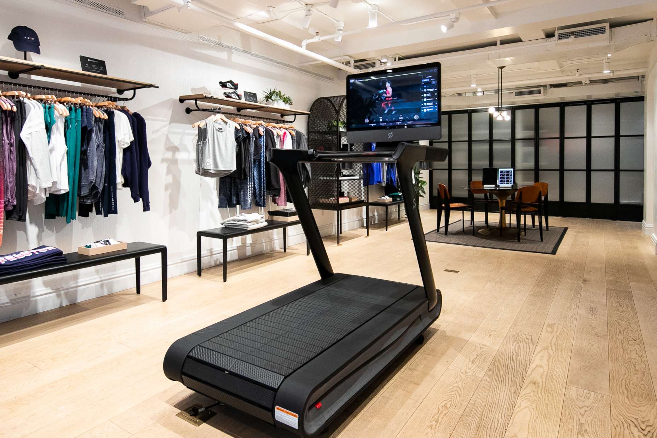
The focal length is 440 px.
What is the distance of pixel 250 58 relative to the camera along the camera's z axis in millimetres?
6049

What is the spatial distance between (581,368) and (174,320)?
289 centimetres

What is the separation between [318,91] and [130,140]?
14.3ft

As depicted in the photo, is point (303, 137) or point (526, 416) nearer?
point (526, 416)

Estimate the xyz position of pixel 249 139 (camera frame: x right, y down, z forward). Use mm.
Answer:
(-997, -997, 5425)

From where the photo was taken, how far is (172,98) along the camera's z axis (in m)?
4.83

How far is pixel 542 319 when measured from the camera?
3.69 metres

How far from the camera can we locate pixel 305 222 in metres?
3.45

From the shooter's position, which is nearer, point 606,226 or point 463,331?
point 463,331

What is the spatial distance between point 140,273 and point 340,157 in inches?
110

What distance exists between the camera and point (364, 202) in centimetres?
760

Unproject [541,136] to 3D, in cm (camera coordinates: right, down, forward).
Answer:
(524, -207, 1118)

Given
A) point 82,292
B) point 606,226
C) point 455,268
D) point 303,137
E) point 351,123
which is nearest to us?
point 351,123

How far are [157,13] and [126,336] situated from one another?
317 cm

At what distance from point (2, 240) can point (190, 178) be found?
2.07m

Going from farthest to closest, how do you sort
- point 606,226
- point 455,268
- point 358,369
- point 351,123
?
point 606,226, point 455,268, point 351,123, point 358,369

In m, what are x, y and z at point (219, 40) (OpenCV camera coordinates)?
(-1.40, -2.28, 5.44)

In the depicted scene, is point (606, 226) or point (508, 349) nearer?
point (508, 349)

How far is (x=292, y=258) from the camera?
5959mm

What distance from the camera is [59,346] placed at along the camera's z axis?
3.02m

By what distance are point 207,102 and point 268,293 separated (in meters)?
2.51

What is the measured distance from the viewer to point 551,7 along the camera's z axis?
525cm

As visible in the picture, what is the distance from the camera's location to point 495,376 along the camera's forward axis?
2.71 m
